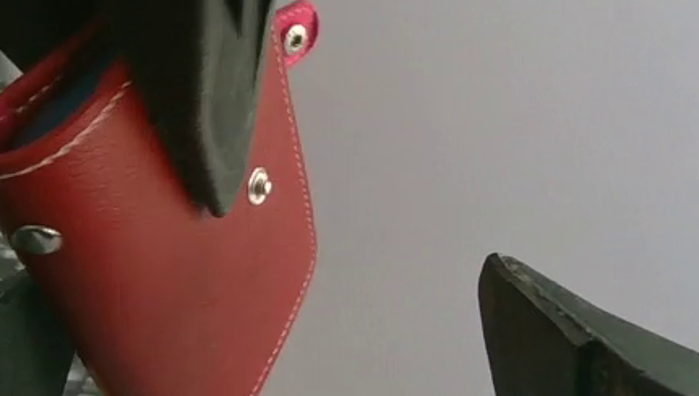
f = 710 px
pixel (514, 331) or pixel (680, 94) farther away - Pixel (680, 94)
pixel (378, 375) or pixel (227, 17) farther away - Pixel (378, 375)
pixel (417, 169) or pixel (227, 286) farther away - Pixel (417, 169)
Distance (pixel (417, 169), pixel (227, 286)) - 0.534 meters
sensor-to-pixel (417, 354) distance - 0.713 meters
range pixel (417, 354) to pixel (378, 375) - 0.046 meters
